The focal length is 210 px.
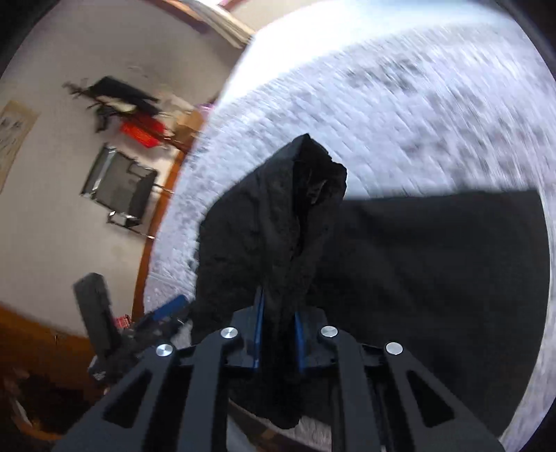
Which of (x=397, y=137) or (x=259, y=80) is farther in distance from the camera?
(x=259, y=80)

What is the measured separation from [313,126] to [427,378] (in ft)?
1.186

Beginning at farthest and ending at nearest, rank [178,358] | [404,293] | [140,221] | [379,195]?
[140,221] → [379,195] → [404,293] → [178,358]

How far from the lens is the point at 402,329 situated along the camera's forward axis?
127mm

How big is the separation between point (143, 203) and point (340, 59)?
5.591 feet

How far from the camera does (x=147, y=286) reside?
55.5cm

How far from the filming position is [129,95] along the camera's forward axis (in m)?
1.183

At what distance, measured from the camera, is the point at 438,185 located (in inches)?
6.65

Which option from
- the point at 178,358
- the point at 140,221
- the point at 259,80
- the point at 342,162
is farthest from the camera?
the point at 140,221

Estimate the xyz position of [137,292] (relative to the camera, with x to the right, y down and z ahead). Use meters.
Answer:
(-1.415, 0.570, 1.747)

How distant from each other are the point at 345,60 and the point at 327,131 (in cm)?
26.7

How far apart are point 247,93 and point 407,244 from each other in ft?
2.306

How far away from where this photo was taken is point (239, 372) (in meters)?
0.061

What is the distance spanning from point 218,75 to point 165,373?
2.624 m

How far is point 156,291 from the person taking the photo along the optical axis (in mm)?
494

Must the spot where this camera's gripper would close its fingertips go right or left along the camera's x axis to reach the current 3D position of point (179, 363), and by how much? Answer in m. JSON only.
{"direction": "left", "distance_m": 0.036}

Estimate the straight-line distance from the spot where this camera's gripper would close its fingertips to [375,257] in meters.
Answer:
0.087

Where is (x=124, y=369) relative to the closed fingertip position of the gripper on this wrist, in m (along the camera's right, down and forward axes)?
(-0.146, 0.089, 0.001)

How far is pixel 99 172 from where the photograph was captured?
106.0 centimetres

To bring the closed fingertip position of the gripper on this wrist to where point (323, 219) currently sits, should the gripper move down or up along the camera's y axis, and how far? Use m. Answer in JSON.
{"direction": "up", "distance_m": 0.045}

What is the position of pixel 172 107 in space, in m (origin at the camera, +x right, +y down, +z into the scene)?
(-1.220, -1.492, 1.924)

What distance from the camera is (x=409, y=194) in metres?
0.189

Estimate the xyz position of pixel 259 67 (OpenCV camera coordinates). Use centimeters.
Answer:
(-7.4, -68.6, 66.3)

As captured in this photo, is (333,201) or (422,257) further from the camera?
(422,257)

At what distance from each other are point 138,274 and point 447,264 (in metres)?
2.280

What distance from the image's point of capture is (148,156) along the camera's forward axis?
1842 mm

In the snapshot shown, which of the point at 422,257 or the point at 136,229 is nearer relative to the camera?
the point at 422,257
